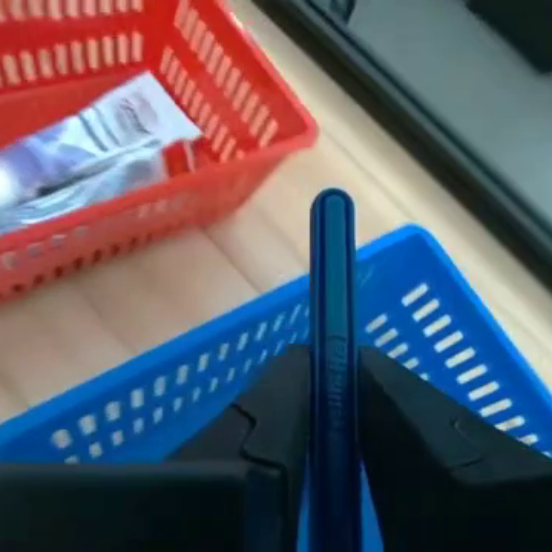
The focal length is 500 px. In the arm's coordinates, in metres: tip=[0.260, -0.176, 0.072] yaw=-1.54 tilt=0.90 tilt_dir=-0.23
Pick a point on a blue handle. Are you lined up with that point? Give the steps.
Blue handle: at (331, 370)
Spot straight below the gripper: (246, 441)
Gap right in the image ≈ -0.008 m (as if seen from straight overhead; perspective puts the point's pixel right of the landing spot)
Gap up in the image ≈ -0.006 m (as if seen from straight overhead; perspective puts the point's pixel above the landing spot)
Image right, in the arm's axes = (cos(yaw), sin(yaw)) = (cos(-1.54), sin(-1.54)) = (0.031, -1.000)
Image up, in the arm's axes = (-sin(yaw), cos(yaw)) = (1.000, 0.031)
Move = gap right × image right + gap up × image up = -0.008 × (0.031, -1.000) + (-0.006) × (1.000, 0.031) = (-0.006, 0.008) m
Target = tip + move = (0.260, -0.176) + (-0.006, 0.008) = (0.254, -0.168) m
Length of the move = √((-0.006)² + 0.008²) = 0.010 m
Lined up (within 0.02 m)? 0.010 < 0.02, so yes
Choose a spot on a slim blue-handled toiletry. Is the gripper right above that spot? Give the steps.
Slim blue-handled toiletry: at (331, 307)
Spot straight below the gripper: (246, 441)
Gap right in the image ≈ -0.008 m (as if seen from straight overhead; perspective puts the point's pixel right of the landing spot)
Gap up in the image ≈ 0.007 m
Image right, in the arm's axes = (cos(yaw), sin(yaw)) = (cos(-1.54), sin(-1.54)) = (0.031, -1.000)
Image up, in the arm's axes = (-sin(yaw), cos(yaw)) = (1.000, 0.031)
Move = gap right × image right + gap up × image up = -0.008 × (0.031, -1.000) + 0.007 × (1.000, 0.031) = (0.007, 0.008) m
Target = tip + move = (0.260, -0.176) + (0.007, 0.008) = (0.267, -0.168) m
Length of the move = √(0.007² + 0.008²) = 0.011 m
Lined up (within 0.02 m)? 0.011 < 0.02, so yes
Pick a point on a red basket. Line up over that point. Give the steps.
Red basket: at (36, 92)
Spot straight below the gripper: (246, 441)
Gap right in the image ≈ -0.104 m
Gap up in the image ≈ 0.140 m
Image right, in the arm's axes = (cos(yaw), sin(yaw)) = (cos(-1.54), sin(-1.54)) = (0.031, -1.000)
Image up, in the arm's axes = (-sin(yaw), cos(yaw)) = (1.000, 0.031)
Move = gap right × image right + gap up × image up = -0.104 × (0.031, -1.000) + 0.140 × (1.000, 0.031) = (0.137, 0.108) m
Target = tip + move = (0.260, -0.176) + (0.137, 0.108) = (0.397, -0.068) m
Length of the move = √(0.137² + 0.108²) = 0.174 m
Lined up before moving (within 0.02 m)? 0.174 ≥ 0.02, so no
